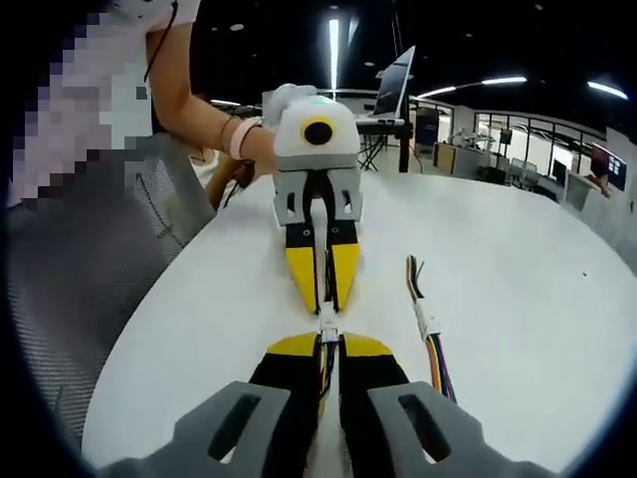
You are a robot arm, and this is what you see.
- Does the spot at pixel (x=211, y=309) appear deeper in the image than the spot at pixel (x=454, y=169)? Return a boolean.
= False
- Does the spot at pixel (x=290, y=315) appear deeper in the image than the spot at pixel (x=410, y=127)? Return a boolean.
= False
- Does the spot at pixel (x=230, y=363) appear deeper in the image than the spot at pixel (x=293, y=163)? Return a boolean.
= False
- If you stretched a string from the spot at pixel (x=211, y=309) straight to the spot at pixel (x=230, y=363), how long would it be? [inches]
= 2.2
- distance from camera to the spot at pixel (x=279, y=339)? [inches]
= 5.0
